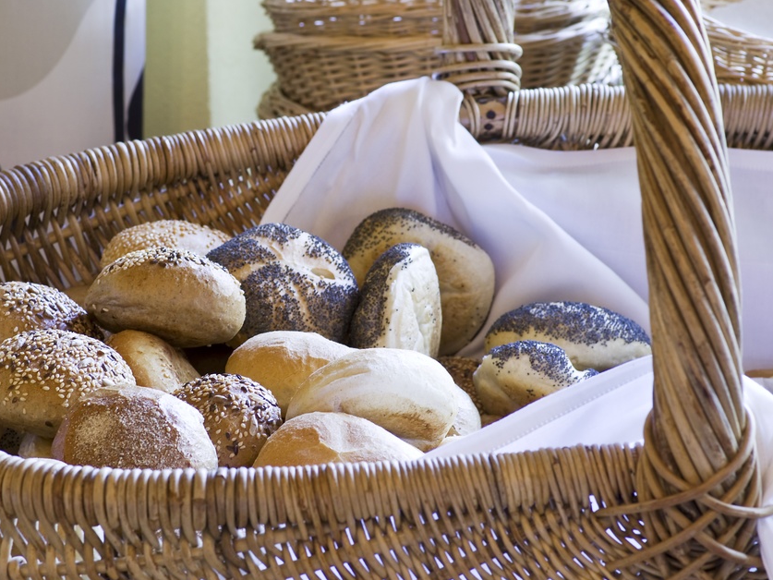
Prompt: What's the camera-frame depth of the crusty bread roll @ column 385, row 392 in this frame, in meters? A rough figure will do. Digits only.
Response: 0.74

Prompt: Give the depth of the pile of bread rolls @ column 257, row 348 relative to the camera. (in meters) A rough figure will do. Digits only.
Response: 0.81

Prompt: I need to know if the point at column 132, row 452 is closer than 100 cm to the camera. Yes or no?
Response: yes

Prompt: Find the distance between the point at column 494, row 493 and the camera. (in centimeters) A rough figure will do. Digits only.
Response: 61

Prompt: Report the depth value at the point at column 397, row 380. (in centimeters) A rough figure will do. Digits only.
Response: 75

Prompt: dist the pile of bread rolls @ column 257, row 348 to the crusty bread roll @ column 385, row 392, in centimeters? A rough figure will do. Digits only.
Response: 10

